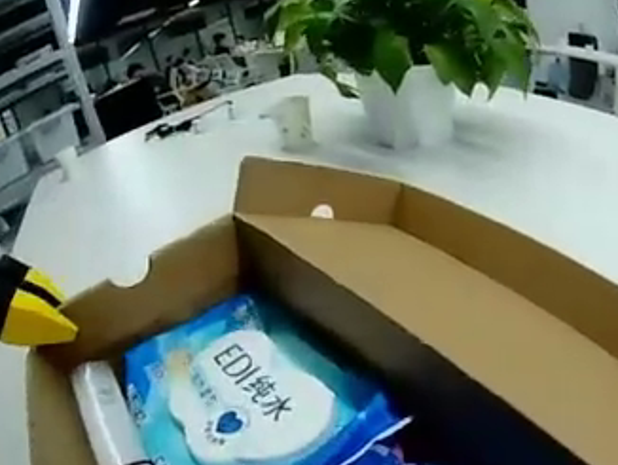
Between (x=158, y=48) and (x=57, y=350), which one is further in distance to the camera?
(x=158, y=48)

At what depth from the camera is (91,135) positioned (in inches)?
69.12

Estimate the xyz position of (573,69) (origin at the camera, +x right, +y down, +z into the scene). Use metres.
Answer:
(2.850, -1.954, 3.458)

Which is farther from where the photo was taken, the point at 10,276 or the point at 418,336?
the point at 10,276

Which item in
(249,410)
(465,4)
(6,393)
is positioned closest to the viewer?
(249,410)

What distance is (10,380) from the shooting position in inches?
11.30

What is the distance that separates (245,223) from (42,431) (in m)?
0.16

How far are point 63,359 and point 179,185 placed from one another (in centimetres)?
46.1

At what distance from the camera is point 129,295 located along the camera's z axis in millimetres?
230

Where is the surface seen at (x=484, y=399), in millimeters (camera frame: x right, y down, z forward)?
(58, 51, 113)

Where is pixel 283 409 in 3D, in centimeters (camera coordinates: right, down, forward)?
(-1.2, 8.2, 17.5)

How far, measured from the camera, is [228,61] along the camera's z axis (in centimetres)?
515.3

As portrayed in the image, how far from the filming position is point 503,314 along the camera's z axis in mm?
194

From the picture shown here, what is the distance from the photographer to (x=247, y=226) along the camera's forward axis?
24.3 cm

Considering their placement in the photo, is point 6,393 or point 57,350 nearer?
point 57,350

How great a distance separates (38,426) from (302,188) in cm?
22.4

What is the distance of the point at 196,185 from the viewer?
0.61 metres

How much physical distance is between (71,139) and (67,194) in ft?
4.00

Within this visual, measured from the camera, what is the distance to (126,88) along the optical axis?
2366 millimetres

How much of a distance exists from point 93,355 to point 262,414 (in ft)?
0.42

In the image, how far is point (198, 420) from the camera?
182mm

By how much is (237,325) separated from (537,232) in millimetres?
286

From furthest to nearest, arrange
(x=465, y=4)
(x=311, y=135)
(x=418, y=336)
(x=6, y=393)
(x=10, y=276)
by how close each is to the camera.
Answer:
(x=311, y=135) → (x=465, y=4) → (x=6, y=393) → (x=10, y=276) → (x=418, y=336)
